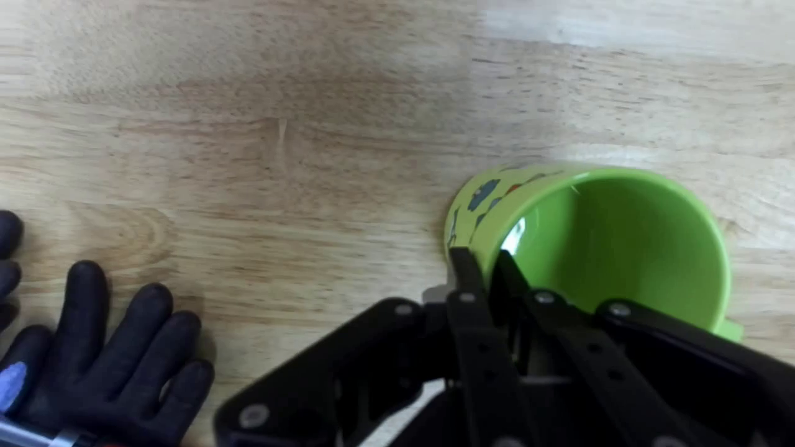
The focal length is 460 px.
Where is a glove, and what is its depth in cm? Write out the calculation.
Position in the image: (97, 392)
Endpoints: (53, 339), (206, 395)
Size in pixels = sqrt((206 - 53)^2 + (395 - 339)^2) = 163 px
Real size: about 8.2 cm
Distance = focal length * real size / size in pixels = 460 * 8.2 / 163 = 23.1 cm
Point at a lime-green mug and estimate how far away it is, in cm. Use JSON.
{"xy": [608, 233], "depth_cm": 21.8}
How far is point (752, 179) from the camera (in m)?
0.256
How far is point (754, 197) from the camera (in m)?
0.256
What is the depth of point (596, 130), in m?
0.249
